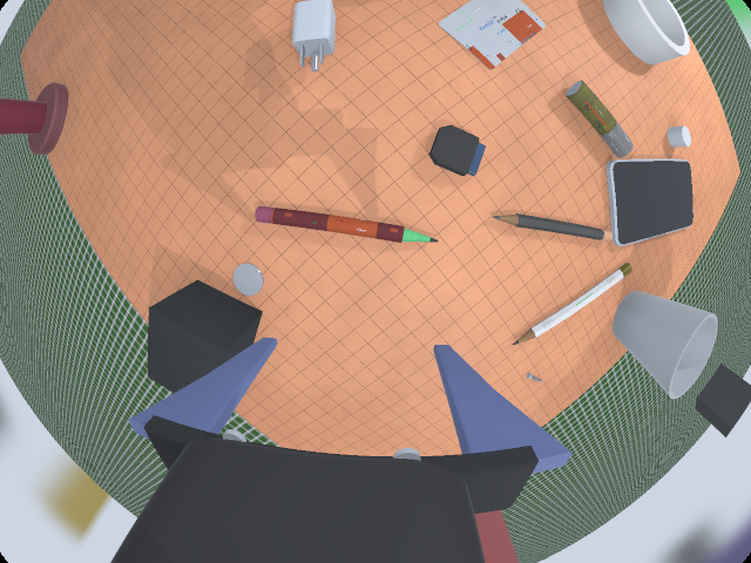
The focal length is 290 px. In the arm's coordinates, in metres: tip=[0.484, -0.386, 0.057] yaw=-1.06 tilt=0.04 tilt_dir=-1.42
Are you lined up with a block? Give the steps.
Block: pixel (196, 333)
Where the gripper would land: (361, 283)
Gap right in the image ≈ -0.099 m
Gap up in the image ≈ -0.015 m
Image right, in the arm's axes = (cos(yaw), sin(yaw)) = (cos(-1.06), sin(-1.06)) = (0.489, -0.872)
Image up, in the arm's axes = (-sin(yaw), cos(yaw)) = (0.872, 0.489)
Move = gap right × image right + gap up × image up = -0.099 × (0.489, -0.872) + (-0.015) × (0.872, 0.489) = (-0.061, 0.079) m
Target = tip + move = (0.484, -0.386) + (-0.061, 0.079) = (0.423, -0.307) m
Length of the move = √((-0.061)² + 0.079²) = 0.100 m
Lined up (within 0.02 m)? 0.100 ≥ 0.02, so no
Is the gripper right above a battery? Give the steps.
Battery: pixel (600, 119)
Where the gripper would land: (361, 283)
Gap right in the image ≈ 0.181 m
Gap up in the image ≈ 0.141 m
Image right, in the arm's axes = (cos(yaw), sin(yaw)) = (cos(-1.06), sin(-1.06)) = (0.489, -0.872)
Image up, in the arm's axes = (-sin(yaw), cos(yaw)) = (0.872, 0.489)
Move = gap right × image right + gap up × image up = 0.181 × (0.489, -0.872) + 0.141 × (0.872, 0.489) = (0.211, -0.089) m
Target = tip + move = (0.484, -0.386) + (0.211, -0.089) = (0.695, -0.475) m
Length of the move = √(0.211² + (-0.089)²) = 0.229 m
Lined up (within 0.02 m)? 0.229 ≥ 0.02, so no
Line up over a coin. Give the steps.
Coin: pixel (248, 279)
Where the gripper would land: (361, 283)
Gap right in the image ≈ -0.086 m
Gap up in the image ≈ 0.002 m
Image right, in the arm's axes = (cos(yaw), sin(yaw)) = (cos(-1.06), sin(-1.06)) = (0.489, -0.872)
Image up, in the arm's axes = (-sin(yaw), cos(yaw)) = (0.872, 0.489)
Move = gap right × image right + gap up × image up = -0.086 × (0.489, -0.872) + 0.002 × (0.872, 0.489) = (-0.040, 0.076) m
Target = tip + move = (0.484, -0.386) + (-0.040, 0.076) = (0.444, -0.310) m
Length of the move = √((-0.040)² + 0.076²) = 0.086 m
Lined up already (within 0.02 m)? 0.086 ≥ 0.02, so no
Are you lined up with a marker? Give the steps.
Marker: pixel (338, 224)
Where the gripper would land: (361, 283)
Gap right in the image ≈ -0.015 m
Gap up in the image ≈ 0.043 m
Image right, in the arm's axes = (cos(yaw), sin(yaw)) = (cos(-1.06), sin(-1.06)) = (0.489, -0.872)
Image up, in the arm's axes = (-sin(yaw), cos(yaw)) = (0.872, 0.489)
Move = gap right × image right + gap up × image up = -0.015 × (0.489, -0.872) + 0.043 × (0.872, 0.489) = (0.030, 0.034) m
Target = tip + move = (0.484, -0.386) + (0.030, 0.034) = (0.514, -0.352) m
Length of the move = √(0.030² + 0.034²) = 0.045 m
Lined up (within 0.02 m)? 0.045 ≥ 0.02, so no
